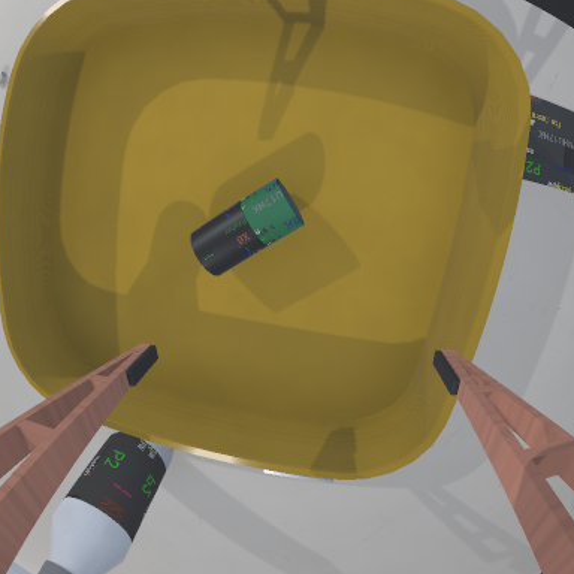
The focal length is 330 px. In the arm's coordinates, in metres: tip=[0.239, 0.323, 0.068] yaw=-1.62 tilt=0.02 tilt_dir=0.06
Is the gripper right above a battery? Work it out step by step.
Battery: at (245, 227)
Going straight down, the gripper lands at: (302, 296)
Error right in the picture: about -0.024 m
Error up in the picture: about 0.040 m
Picture right, in the arm's axes = (cos(yaw), sin(yaw)) = (cos(-1.62), sin(-1.62)) = (-0.049, -0.999)
Picture up, in the arm's axes = (-sin(yaw), cos(yaw)) = (0.999, -0.049)
Move = error right * picture right + error up * picture up = -0.024 * (-0.049, -0.999) + 0.040 * (0.999, -0.049) = (0.041, 0.022) m
Goal = tip + move = (0.239, 0.323) + (0.041, 0.022) = (0.280, 0.345) m
Distance to move = sqrt(0.041^2 + 0.022^2) = 0.047 m
Lined up (within 0.02 m)? 0.047 >= 0.02, so no
